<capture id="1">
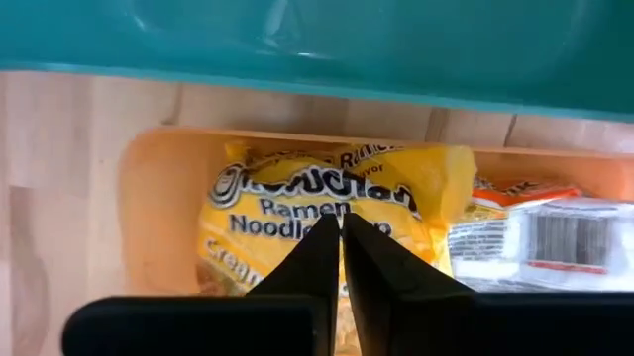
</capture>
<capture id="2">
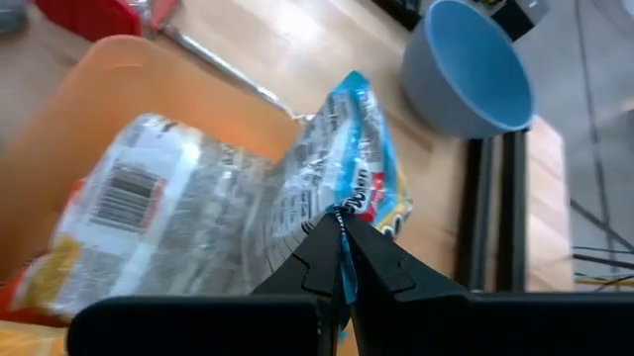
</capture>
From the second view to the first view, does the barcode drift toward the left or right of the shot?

right

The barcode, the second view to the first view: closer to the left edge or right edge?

right edge

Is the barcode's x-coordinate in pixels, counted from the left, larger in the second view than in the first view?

no

